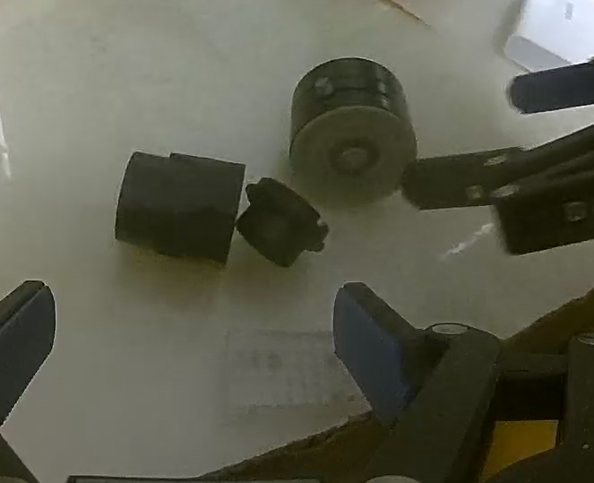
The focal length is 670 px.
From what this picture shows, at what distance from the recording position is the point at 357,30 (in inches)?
16.85

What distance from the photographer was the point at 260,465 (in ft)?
0.528

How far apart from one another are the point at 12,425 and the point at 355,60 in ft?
0.713

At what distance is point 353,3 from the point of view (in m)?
0.448

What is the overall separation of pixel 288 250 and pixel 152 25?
18.7cm

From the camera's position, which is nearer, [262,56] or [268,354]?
[268,354]

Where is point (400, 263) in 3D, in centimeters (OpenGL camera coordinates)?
(4.9, -1.1, -31.5)

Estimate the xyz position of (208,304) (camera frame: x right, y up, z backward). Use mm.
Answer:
(-36, -26, -274)

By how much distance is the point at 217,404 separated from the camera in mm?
248

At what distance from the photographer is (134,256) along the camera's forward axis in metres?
0.277

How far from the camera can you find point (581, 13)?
49.5cm

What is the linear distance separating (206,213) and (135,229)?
0.029 m

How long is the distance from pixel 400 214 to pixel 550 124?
16.2cm

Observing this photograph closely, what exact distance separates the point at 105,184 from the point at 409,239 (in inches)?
5.85

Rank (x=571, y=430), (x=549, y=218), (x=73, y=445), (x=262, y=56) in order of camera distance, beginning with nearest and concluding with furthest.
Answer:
(x=571, y=430), (x=549, y=218), (x=73, y=445), (x=262, y=56)

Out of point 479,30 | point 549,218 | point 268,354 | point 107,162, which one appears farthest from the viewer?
point 479,30

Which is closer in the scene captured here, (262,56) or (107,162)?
(107,162)

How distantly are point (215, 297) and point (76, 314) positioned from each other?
2.27 inches

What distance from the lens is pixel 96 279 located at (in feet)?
0.869

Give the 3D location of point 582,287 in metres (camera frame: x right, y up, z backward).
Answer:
(0.155, -0.029, -0.338)

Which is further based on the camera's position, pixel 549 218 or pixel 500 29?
pixel 500 29

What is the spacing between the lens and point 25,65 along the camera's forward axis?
0.328 metres

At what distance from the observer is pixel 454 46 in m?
0.450
